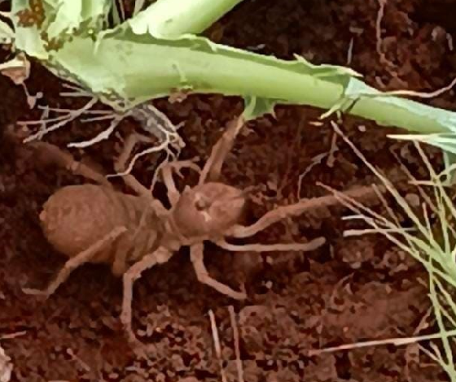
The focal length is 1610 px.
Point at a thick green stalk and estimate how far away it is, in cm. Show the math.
Pixel: (232, 75)
Edges: (56, 53), (453, 115)
Size in the image = √((453 - 56)² + (115 - 53)²) = 402 px
Actual size ≈ 7.9 cm
Depth = focal length · actual size / size in the image = 1610 · 7.9 / 402 = 31.6 cm
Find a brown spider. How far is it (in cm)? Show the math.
Pixel: (151, 221)
Edges: (41, 223), (335, 201)
Size in the image = √((335 - 41)² + (223 - 201)²) = 295 px
Actual size ≈ 6.7 cm
Depth = focal length · actual size / size in the image = 1610 · 6.7 / 295 = 36.6 cm
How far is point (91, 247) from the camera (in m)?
0.37
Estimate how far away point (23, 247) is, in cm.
37.5
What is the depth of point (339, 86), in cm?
31.6
